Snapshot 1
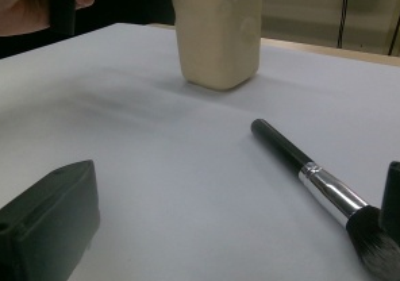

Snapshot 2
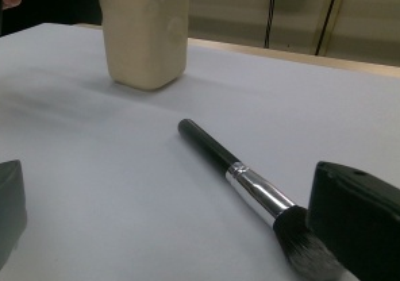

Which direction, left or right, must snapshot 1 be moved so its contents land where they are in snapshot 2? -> left
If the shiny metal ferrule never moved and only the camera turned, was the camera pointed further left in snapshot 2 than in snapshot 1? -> no
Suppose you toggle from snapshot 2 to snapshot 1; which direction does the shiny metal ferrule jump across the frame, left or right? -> right
